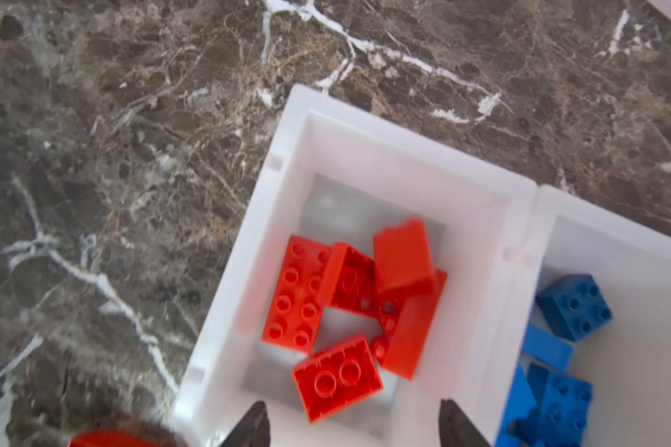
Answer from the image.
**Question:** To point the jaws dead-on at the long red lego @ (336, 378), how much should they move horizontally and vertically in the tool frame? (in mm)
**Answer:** 10 mm to the left / 56 mm down

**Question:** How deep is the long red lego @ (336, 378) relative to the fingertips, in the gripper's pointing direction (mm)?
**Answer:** approximately 64 mm

